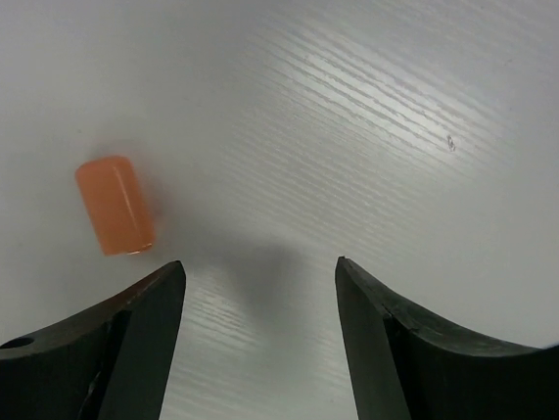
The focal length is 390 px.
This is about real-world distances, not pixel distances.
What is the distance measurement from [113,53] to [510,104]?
17.7 cm

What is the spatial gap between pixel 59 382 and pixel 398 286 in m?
0.16

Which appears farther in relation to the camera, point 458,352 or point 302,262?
point 302,262

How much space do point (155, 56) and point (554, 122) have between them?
0.602ft

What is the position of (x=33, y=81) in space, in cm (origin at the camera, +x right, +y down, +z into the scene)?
(-10.3, -5.4, 15.9)

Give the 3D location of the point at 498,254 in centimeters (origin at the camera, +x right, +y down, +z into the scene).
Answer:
(10.9, 2.2, 19.2)

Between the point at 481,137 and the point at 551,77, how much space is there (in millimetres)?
41

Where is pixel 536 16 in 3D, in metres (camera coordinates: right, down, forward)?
(0.113, -0.085, 0.172)

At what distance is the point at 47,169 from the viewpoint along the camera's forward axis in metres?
0.17

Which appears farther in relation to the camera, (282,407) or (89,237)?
(282,407)

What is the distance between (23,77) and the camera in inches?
6.24

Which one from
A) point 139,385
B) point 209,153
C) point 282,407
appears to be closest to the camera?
point 139,385

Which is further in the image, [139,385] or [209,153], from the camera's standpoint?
[209,153]

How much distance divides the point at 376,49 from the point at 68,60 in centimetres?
13.0

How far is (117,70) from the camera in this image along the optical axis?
161mm

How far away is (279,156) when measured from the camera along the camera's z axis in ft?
0.57

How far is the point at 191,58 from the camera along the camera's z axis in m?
0.16

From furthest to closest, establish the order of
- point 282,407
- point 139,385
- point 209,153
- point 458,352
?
point 282,407 → point 209,153 → point 139,385 → point 458,352

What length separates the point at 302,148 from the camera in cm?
17.4

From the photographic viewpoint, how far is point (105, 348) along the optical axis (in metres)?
0.08

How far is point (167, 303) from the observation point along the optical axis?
0.417 feet

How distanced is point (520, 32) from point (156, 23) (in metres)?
0.16

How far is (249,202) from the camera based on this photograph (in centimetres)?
17.7
